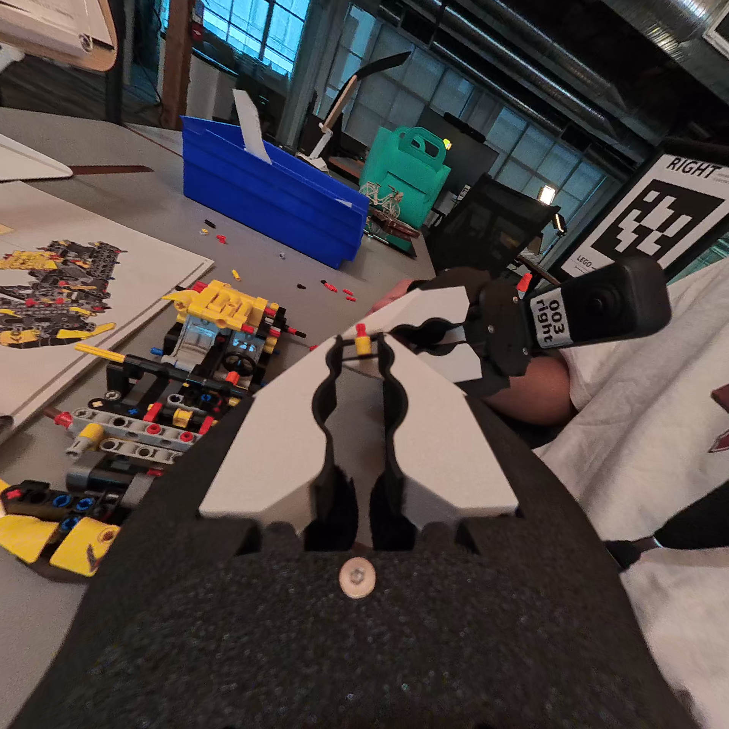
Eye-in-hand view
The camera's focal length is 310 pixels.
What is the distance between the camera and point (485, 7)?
It's about 397.9 cm away.

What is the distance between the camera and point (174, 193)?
It's about 47.2 cm away.

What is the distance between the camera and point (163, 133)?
It's about 69.6 cm away.

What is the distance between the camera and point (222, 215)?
It's about 49.1 cm away.

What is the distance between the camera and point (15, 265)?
It's about 23.2 cm away.

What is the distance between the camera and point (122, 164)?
It's about 46.8 cm away.

